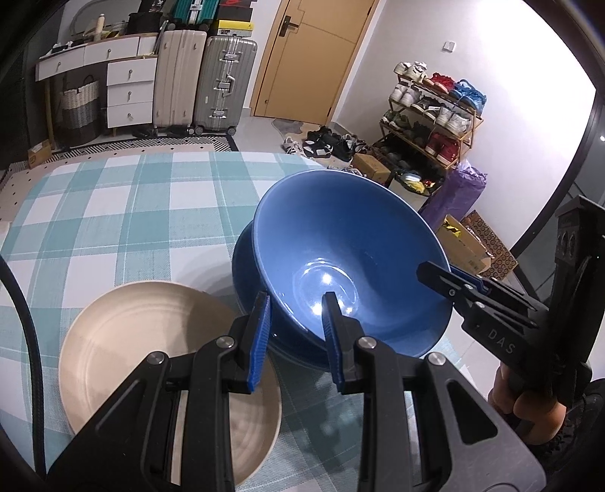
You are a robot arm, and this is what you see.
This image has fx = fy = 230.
Input: From this vantage point, how far off is the surface at column 191, row 116 in m? Number only.
Output: 1.53
Input: What distance is the surface at column 238, row 369 from the camera at in m? Number only.
Output: 0.07
Input: If I'm looking through this camera, how far away is the surface at column 401, row 76 in m? Number only.
Output: 1.48
Input: Is the surface at column 146, row 315 out past 0.3 metres from the camera?
Output: no
Input: Compare the surface at column 216, row 85 with the surface at column 360, row 112: which one is closer to the camera?
Output: surface at column 216, row 85
Input: Give me the depth of the surface at column 431, row 176. [m] Number only.
Output: 1.57
